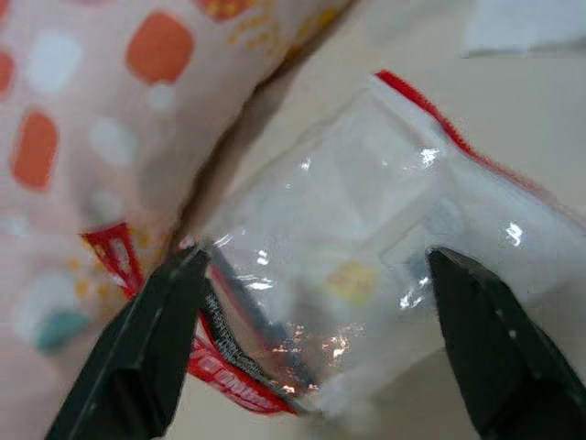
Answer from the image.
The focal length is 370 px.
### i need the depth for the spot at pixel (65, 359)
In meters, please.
Roughly 0.239 meters from the viewpoint.

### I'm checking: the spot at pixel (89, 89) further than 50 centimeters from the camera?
No.

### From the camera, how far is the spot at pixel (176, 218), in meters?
I'd say 0.252 meters.

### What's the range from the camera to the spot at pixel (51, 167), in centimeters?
21.6 centimeters, roughly.

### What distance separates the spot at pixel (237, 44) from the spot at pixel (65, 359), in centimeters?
They're about 22.5 centimeters apart.

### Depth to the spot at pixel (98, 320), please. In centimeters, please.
Somewhere near 23.4 centimeters.

